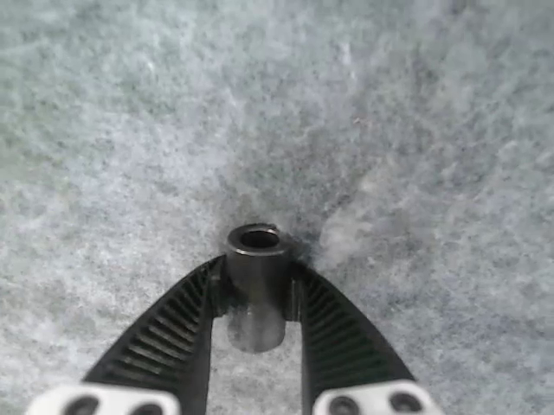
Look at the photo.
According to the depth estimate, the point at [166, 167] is 11.1 cm from the camera.
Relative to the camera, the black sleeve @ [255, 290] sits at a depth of 10.9 cm.
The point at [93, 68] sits 10.0 cm from the camera.
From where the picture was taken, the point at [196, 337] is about 9.3 cm away.
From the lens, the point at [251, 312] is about 11.3 cm away.
